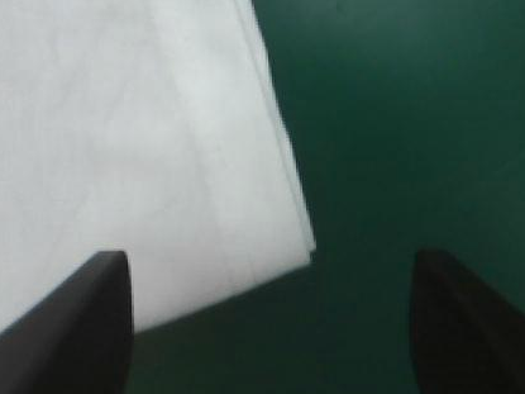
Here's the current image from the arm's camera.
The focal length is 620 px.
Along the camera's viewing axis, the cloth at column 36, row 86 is 164 mm out.
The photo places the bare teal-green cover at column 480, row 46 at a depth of 169 mm.
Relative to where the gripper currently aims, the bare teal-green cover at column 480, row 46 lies 55 mm right and 33 mm up.
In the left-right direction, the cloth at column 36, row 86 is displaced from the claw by 62 mm left.
